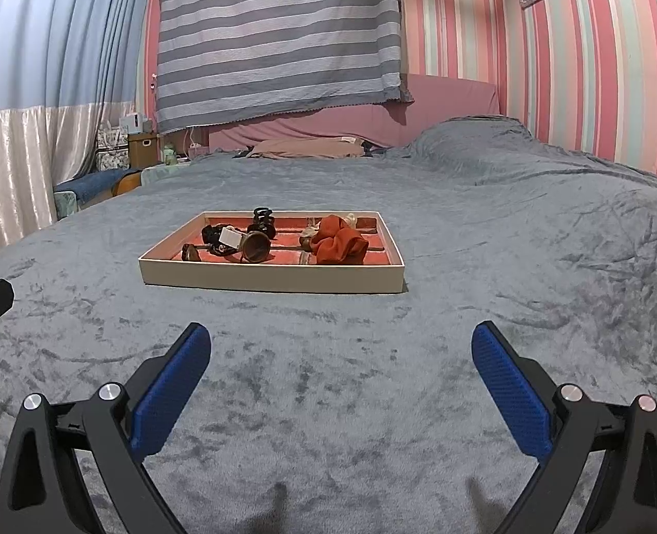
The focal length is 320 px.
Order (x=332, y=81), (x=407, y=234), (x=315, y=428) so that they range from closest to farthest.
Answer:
1. (x=315, y=428)
2. (x=407, y=234)
3. (x=332, y=81)

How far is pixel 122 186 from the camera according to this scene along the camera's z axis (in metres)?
1.776

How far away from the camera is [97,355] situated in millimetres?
238

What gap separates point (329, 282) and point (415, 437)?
8.04 inches

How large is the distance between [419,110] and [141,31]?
7.517 feet

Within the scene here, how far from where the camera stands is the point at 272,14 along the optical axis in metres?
1.566

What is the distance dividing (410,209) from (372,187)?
26.0 cm

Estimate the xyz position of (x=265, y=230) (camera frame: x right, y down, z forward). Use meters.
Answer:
(-0.105, -0.060, 0.517)

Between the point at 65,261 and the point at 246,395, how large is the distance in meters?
0.460

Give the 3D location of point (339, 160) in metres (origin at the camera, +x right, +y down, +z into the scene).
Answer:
(0.054, -0.512, 1.488)

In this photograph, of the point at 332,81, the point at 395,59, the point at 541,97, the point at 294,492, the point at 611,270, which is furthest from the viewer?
the point at 332,81

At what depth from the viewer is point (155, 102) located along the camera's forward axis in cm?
196.9

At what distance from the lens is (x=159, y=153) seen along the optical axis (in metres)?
2.136

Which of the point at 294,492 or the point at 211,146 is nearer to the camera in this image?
the point at 294,492

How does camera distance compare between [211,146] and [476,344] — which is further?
[211,146]

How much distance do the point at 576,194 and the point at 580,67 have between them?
1.085 metres

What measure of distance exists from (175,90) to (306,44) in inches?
38.11

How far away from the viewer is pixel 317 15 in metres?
1.560

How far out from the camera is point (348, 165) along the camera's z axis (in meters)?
1.367

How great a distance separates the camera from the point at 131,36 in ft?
5.443

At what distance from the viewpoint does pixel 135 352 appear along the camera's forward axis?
0.817 ft

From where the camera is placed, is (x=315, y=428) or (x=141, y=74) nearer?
(x=315, y=428)

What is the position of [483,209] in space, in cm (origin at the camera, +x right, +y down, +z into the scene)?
(34.5, -12.3, 64.4)
